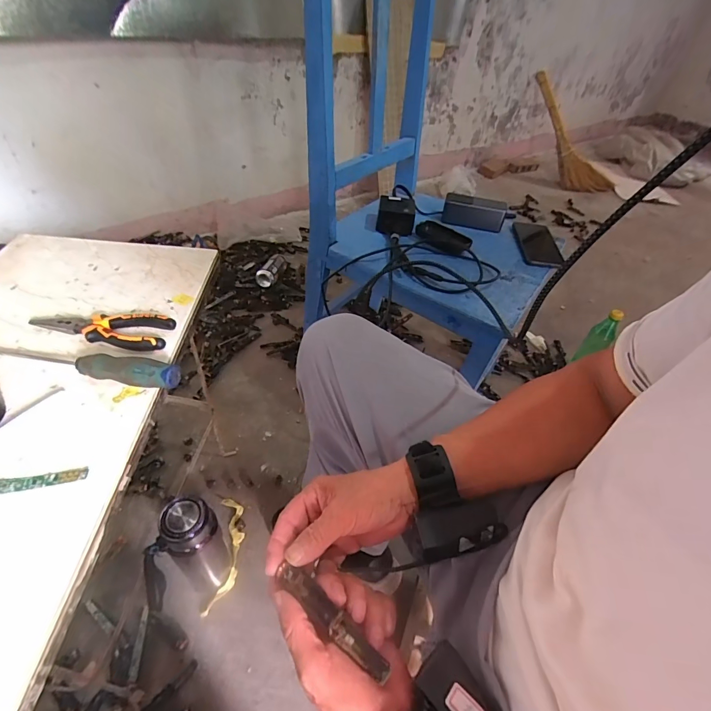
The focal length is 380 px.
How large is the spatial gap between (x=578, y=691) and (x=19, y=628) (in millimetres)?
355

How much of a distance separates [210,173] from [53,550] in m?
1.240

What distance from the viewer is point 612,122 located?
1.601 meters

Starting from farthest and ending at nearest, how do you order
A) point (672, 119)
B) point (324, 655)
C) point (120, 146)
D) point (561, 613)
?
1. point (672, 119)
2. point (120, 146)
3. point (324, 655)
4. point (561, 613)

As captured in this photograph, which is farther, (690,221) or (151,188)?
(690,221)

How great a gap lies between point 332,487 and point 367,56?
1.147 meters

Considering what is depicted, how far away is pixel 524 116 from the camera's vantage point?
1.345 m

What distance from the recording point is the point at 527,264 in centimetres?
68.0

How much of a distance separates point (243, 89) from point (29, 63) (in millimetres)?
509

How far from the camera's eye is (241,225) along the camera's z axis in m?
1.360

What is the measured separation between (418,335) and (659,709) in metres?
0.956

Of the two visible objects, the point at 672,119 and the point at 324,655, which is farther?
the point at 672,119

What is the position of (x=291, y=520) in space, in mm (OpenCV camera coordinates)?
(-56, 143, 330)

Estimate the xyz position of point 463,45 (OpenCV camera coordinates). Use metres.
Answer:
(0.280, -0.801, 0.983)

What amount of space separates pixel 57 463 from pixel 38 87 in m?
1.069

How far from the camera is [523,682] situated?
0.239 metres

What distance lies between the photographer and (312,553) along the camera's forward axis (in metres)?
0.310

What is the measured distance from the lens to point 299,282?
1.207 meters

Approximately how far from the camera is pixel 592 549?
0.228 meters

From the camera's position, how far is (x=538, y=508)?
0.311 metres

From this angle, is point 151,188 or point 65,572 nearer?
point 65,572

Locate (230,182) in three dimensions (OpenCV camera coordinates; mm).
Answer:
(-427, -591, 1298)

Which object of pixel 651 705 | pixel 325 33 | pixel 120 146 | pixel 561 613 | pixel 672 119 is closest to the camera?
pixel 651 705
